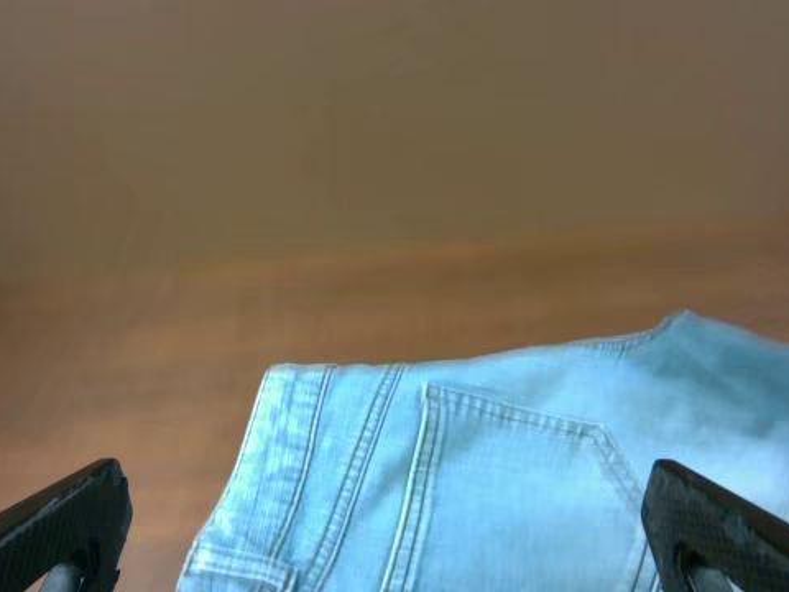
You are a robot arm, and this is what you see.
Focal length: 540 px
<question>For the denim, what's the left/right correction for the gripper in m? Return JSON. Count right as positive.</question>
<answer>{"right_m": 0.027}</answer>
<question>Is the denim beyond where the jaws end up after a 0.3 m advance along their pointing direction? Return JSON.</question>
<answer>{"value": false}</answer>
